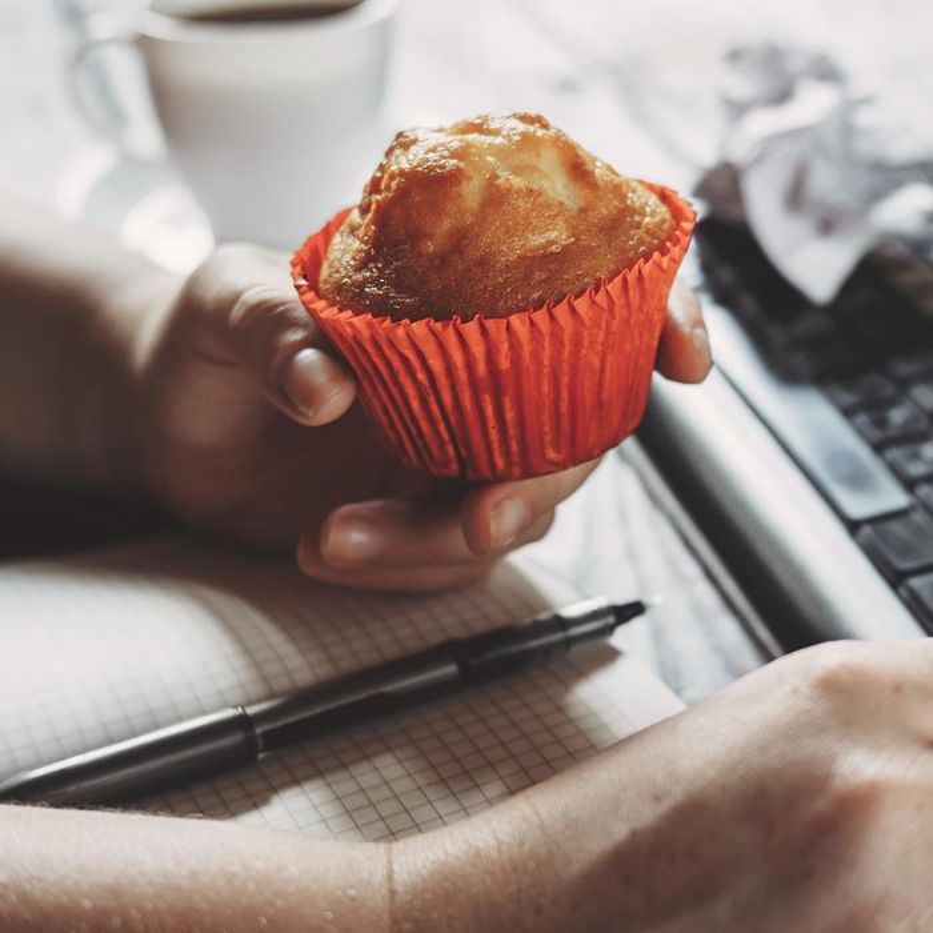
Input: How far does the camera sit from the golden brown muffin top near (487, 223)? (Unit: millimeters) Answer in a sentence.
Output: The golden brown muffin top near (487, 223) sits about 342 mm away.
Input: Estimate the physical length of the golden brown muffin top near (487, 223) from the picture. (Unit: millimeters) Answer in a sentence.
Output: That's around 61 mm.
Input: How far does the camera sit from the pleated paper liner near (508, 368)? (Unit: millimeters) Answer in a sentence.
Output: The camera is 349 mm from the pleated paper liner near (508, 368).
